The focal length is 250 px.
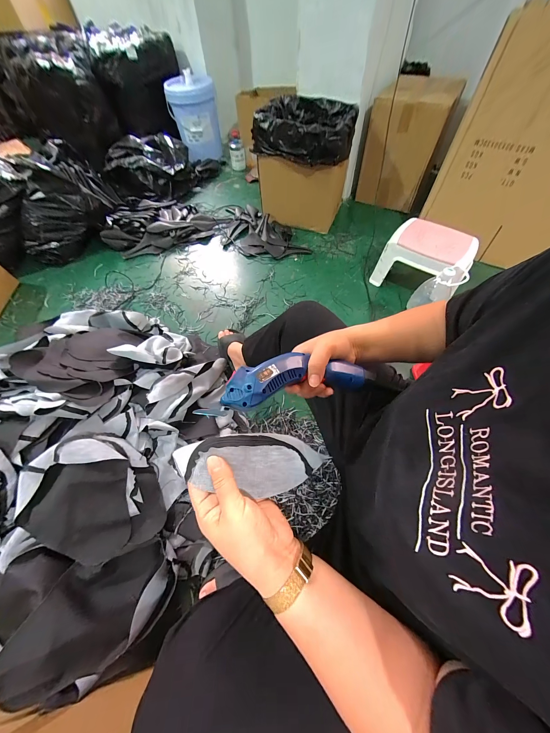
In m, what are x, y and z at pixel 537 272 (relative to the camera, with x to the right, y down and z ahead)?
(0.232, -0.083, 0.225)

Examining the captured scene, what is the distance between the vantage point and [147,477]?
0.638m

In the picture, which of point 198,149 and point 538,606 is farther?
point 198,149

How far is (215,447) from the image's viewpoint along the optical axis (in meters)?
0.271

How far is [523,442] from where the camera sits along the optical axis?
18.8cm

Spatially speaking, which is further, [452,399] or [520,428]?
[452,399]

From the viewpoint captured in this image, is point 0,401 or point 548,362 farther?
point 0,401

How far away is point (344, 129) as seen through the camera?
97.9 centimetres

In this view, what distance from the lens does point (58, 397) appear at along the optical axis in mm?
606

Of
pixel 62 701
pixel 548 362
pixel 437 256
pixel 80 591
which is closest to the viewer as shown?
pixel 548 362

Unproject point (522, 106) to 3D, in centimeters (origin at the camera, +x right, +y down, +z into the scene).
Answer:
(86.3, -90.9, 88.3)

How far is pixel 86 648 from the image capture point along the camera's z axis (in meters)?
0.471

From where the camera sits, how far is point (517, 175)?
0.960 m

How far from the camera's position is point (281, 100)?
1.028 m

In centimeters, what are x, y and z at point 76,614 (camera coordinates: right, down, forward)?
(-39.2, 48.9, 50.0)

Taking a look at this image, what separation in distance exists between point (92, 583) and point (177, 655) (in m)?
0.385

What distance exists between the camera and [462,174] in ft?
3.377

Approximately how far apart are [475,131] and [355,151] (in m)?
0.466

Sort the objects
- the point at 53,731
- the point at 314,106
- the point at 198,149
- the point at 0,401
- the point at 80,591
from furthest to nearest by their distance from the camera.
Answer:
1. the point at 198,149
2. the point at 314,106
3. the point at 0,401
4. the point at 80,591
5. the point at 53,731

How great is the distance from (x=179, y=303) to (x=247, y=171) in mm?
1156

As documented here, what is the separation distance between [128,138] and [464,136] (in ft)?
5.206

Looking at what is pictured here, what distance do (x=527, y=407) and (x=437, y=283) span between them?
65.8cm

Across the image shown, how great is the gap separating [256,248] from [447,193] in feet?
2.785
